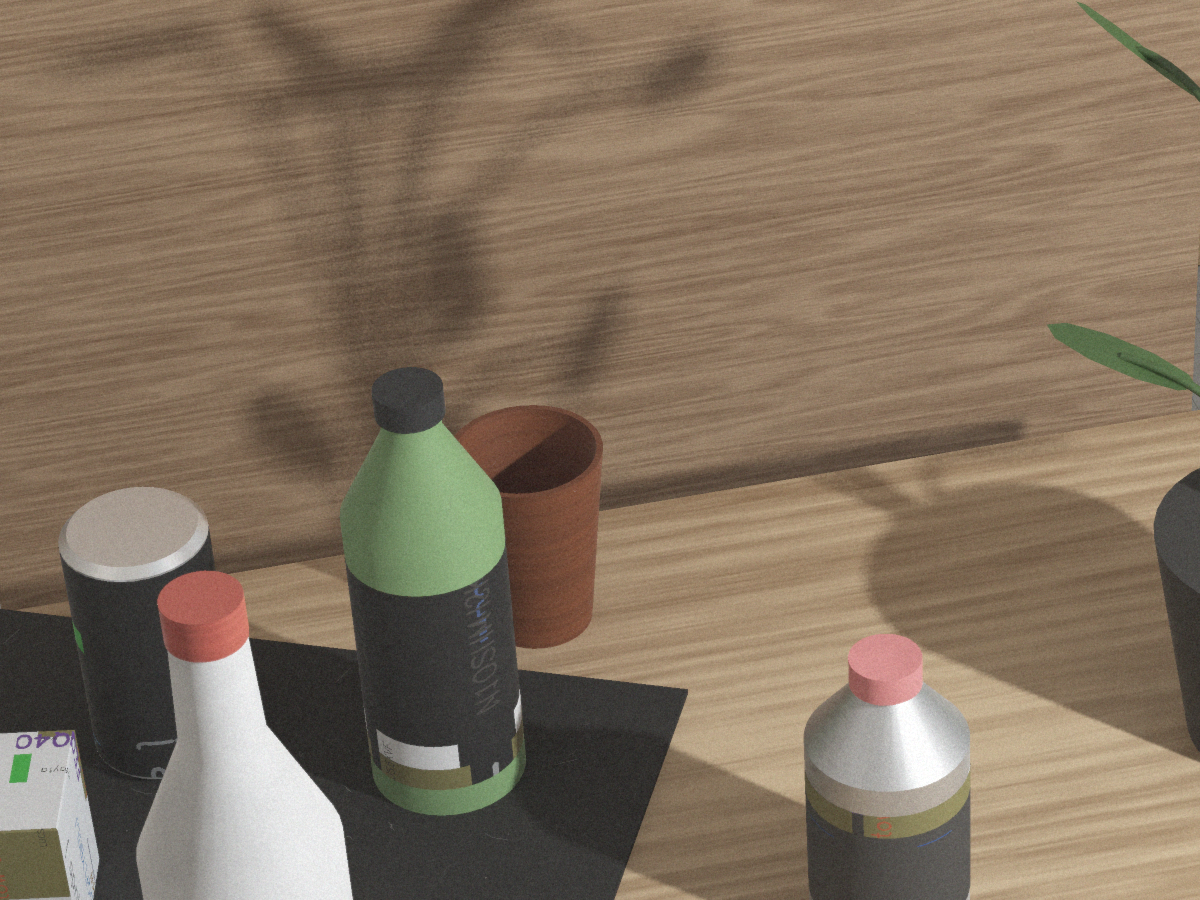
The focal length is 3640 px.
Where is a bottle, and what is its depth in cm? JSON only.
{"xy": [431, 609], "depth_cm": 154.2}
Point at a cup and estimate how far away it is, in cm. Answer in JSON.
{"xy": [544, 514], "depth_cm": 164.9}
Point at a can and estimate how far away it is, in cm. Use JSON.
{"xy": [123, 616], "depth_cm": 158.1}
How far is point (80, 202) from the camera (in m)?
2.015
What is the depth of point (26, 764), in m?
1.539
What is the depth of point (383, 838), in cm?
160.1
